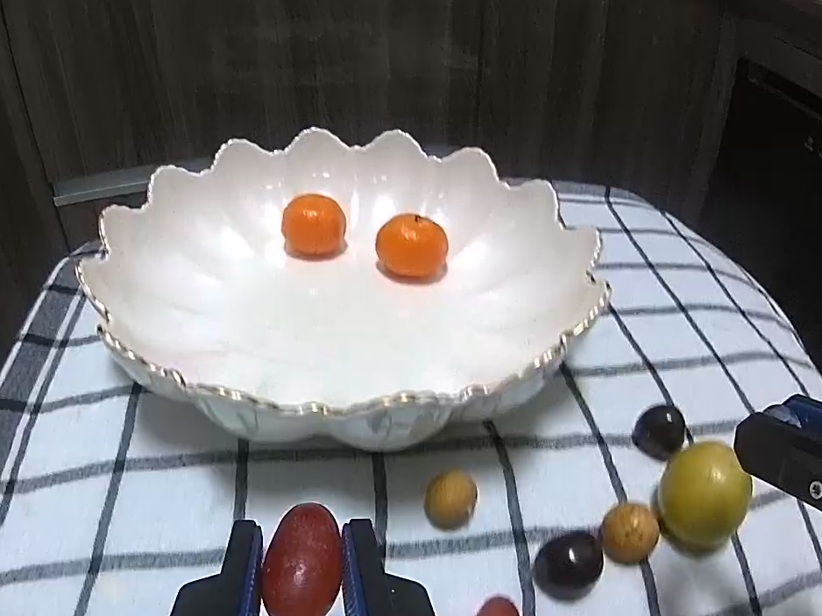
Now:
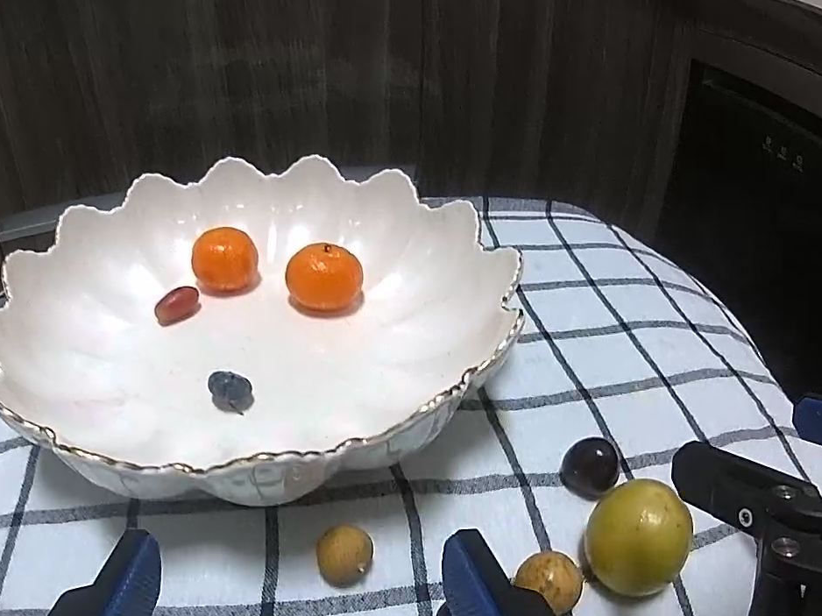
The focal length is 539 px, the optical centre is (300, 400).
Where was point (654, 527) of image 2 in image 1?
[721, 483]
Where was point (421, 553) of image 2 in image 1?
[516, 500]
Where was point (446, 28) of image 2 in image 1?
[506, 14]
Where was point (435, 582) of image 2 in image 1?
[530, 527]
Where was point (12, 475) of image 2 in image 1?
[111, 423]
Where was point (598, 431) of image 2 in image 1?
[664, 400]
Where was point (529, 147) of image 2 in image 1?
[581, 133]
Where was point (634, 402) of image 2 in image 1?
[693, 377]
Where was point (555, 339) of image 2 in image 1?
[620, 315]
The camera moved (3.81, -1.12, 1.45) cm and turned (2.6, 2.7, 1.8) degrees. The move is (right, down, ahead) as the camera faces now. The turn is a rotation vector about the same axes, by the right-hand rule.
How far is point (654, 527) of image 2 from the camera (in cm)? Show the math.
In image 1: (721, 483)
Lens distortion: too large to triangulate
Depth by eye ≈ 16.9 cm
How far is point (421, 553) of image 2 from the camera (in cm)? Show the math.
In image 1: (516, 500)
Lens distortion: too large to triangulate
Depth by eye ≈ 21.6 cm
